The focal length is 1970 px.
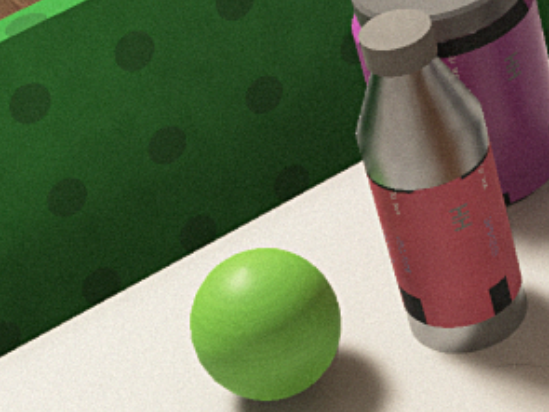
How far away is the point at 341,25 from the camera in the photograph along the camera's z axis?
103.4cm

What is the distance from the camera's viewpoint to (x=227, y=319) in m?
0.827

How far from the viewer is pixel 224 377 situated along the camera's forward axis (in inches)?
33.01

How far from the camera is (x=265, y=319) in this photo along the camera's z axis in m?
0.823

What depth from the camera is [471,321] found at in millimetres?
847
